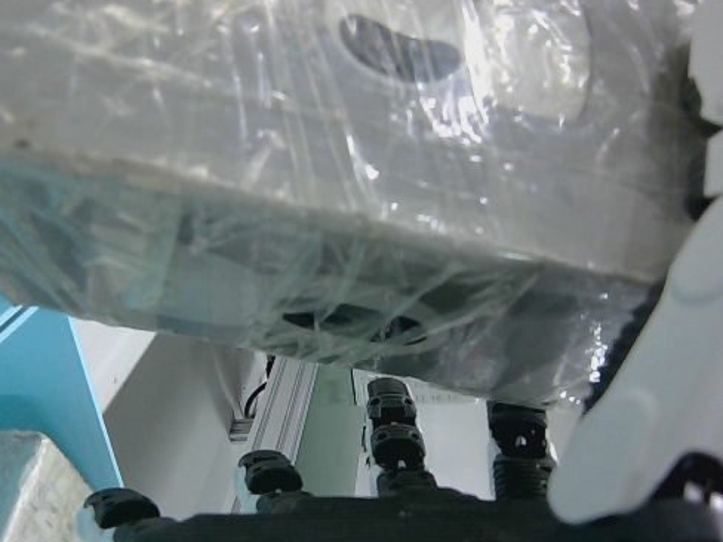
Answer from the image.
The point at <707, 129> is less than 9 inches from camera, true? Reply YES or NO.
YES
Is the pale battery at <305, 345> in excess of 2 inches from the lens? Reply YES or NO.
The camera can't see the pale battery from here.
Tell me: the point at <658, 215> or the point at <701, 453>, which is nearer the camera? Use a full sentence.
Looking at the point at <658, 215> and the point at <701, 453>, the camera sits closer to the point at <701, 453>.
